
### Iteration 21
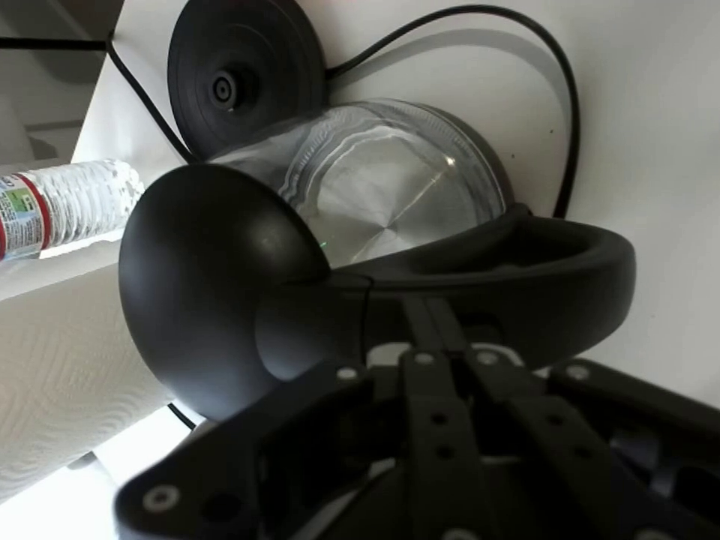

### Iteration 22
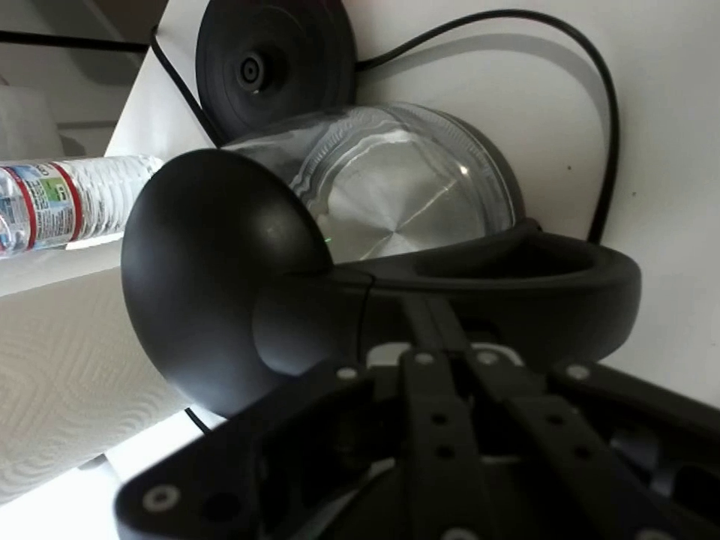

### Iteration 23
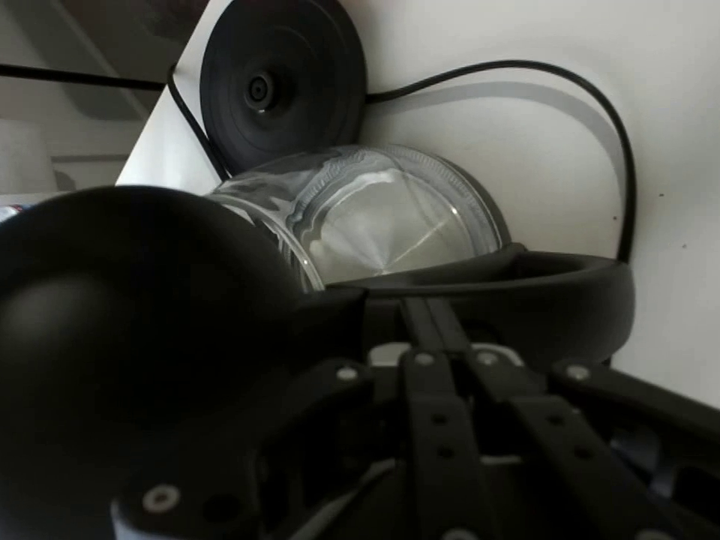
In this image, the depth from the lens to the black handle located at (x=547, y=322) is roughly 18.4 cm.
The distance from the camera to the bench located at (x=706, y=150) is 29.0 cm.
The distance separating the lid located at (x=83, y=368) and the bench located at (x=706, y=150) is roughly 30.1 cm.
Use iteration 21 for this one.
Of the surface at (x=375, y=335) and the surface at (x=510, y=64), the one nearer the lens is the surface at (x=375, y=335).
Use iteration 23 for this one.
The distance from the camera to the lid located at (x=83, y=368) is 15.3 cm.
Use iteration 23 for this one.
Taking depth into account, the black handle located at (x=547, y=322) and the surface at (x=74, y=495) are 15.1 cm apart.
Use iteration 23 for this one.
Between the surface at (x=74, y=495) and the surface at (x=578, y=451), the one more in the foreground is the surface at (x=578, y=451).
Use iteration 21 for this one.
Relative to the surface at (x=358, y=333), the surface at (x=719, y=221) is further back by 11.8 cm.
